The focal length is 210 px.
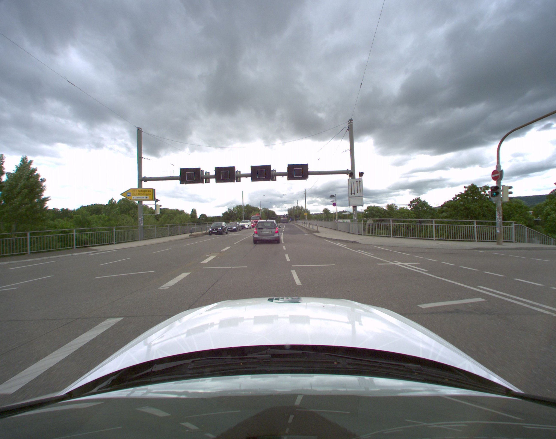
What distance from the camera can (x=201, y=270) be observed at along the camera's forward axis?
6763 millimetres

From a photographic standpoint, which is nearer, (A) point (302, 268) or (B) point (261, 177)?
(A) point (302, 268)

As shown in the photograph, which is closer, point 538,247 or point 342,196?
point 538,247

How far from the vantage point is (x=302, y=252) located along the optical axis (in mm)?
9843

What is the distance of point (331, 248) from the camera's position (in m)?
11.2

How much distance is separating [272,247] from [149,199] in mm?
13721

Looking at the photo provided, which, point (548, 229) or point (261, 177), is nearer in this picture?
point (261, 177)

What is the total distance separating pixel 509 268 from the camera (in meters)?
6.31

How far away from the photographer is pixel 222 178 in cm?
1832

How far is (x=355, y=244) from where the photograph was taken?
42.0 ft

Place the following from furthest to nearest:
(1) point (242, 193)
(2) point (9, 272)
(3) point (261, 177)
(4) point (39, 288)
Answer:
(1) point (242, 193) → (3) point (261, 177) → (2) point (9, 272) → (4) point (39, 288)

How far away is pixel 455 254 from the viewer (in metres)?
9.01

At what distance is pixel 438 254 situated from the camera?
914 cm

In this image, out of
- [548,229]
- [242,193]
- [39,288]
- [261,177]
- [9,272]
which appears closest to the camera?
[39,288]

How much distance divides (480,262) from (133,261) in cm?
1335

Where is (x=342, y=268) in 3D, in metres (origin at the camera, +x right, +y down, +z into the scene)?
(1.96, 1.58, 6.68)

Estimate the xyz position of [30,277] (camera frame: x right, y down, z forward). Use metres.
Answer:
(-8.10, 1.88, 6.71)

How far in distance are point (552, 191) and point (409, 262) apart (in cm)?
2761

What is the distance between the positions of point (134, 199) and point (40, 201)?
560cm

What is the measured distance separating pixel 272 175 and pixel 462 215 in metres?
16.6

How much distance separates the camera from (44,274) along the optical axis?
7043mm

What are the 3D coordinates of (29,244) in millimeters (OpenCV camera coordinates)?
(-15702, 1592, 12965)

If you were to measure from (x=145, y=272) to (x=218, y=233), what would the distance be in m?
18.4
